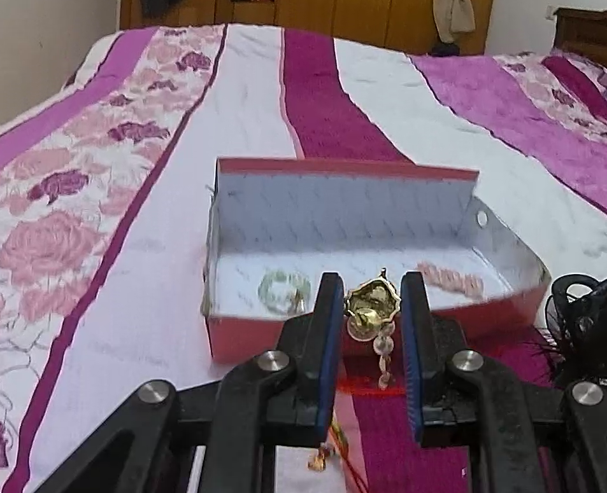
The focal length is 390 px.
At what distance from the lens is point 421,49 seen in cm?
246.2

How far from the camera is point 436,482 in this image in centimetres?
19.1

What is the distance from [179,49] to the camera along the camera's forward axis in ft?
3.55

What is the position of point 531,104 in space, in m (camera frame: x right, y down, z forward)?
(0.774, -0.475, 1.108)

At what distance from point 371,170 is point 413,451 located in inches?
10.09

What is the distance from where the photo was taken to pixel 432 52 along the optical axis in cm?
243.8

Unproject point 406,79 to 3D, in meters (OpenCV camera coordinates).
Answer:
(0.314, -0.524, 1.116)

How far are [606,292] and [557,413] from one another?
88 millimetres

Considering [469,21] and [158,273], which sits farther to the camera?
[469,21]

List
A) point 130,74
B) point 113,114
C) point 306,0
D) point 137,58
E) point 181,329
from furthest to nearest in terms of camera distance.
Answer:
point 306,0
point 137,58
point 130,74
point 113,114
point 181,329

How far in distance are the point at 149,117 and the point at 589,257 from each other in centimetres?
75.4

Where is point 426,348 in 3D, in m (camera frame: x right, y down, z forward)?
(0.027, 0.024, 0.085)

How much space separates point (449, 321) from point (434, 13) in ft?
9.35

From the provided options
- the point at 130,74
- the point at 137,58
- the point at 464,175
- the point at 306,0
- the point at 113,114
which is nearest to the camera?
the point at 464,175

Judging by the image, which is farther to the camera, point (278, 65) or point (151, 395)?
point (278, 65)

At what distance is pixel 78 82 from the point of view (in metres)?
0.95

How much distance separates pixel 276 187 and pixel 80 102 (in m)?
0.71

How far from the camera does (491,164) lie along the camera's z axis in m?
0.61

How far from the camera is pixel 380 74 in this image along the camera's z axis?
1.13 meters

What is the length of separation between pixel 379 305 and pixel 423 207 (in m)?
0.30

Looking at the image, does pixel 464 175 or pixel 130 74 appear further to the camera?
pixel 130 74

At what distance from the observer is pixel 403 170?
14.60 inches

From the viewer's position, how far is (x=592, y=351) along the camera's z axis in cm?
12.2
